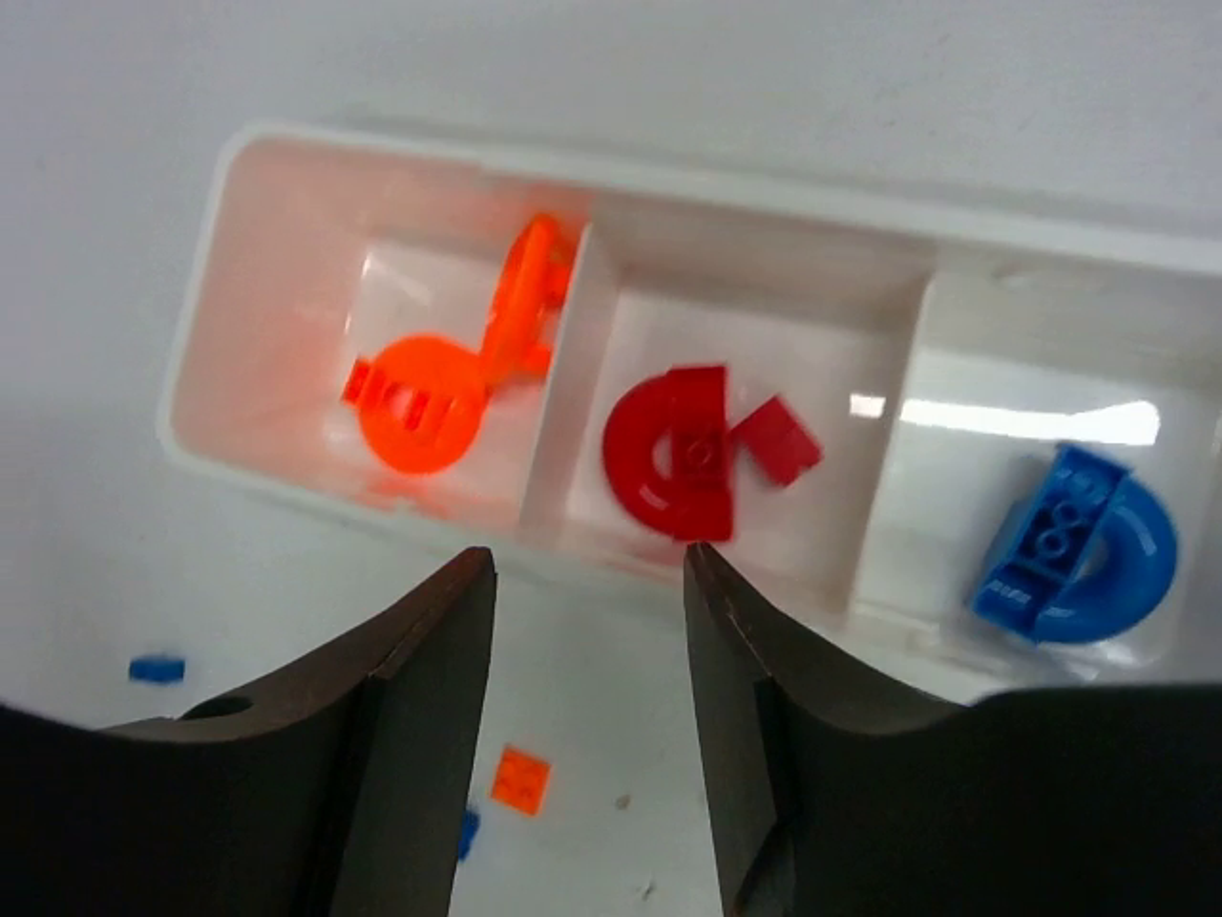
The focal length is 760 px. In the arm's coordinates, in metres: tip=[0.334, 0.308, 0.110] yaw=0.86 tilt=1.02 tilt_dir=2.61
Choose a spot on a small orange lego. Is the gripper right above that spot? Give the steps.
Small orange lego: pixel (520, 784)
Where the gripper would land: (629, 560)
Gap right in the image ≈ -0.053 m
Gap up in the image ≈ -0.071 m
Image right, in the arm's axes = (cos(yaw), sin(yaw)) = (cos(0.86), sin(0.86)) = (0.652, 0.758)
Image up, in the arm's axes = (-sin(yaw), cos(yaw)) = (-0.758, 0.652)
Move = gap right × image right + gap up × image up = -0.053 × (0.652, 0.758) + (-0.071) × (-0.758, 0.652) = (0.019, -0.086) m
Goal = tip + move = (0.334, 0.308) + (0.019, -0.086) = (0.353, 0.222) m
Distance to move = √(0.019² + (-0.086)²) = 0.088 m
Lined up (within 0.02 m)? 0.088 ≥ 0.02, so no
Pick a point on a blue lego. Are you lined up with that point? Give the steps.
Blue lego: pixel (1079, 562)
Where the gripper would land: (629, 560)
Gap right in the image ≈ 0.103 m
Gap up in the image ≈ -0.001 m
Image right, in the arm's axes = (cos(yaw), sin(yaw)) = (cos(0.86), sin(0.86)) = (0.652, 0.758)
Image up, in the arm's axes = (-sin(yaw), cos(yaw)) = (-0.758, 0.652)
Move = gap right × image right + gap up × image up = 0.103 × (0.652, 0.758) + (-0.001) × (-0.758, 0.652) = (0.068, 0.077) m
Goal = tip + move = (0.334, 0.308) + (0.068, 0.077) = (0.402, 0.385) m
Distance to move = √(0.068² + 0.077²) = 0.103 m
Lined up (within 0.02 m)? 0.103 ≥ 0.02, so no
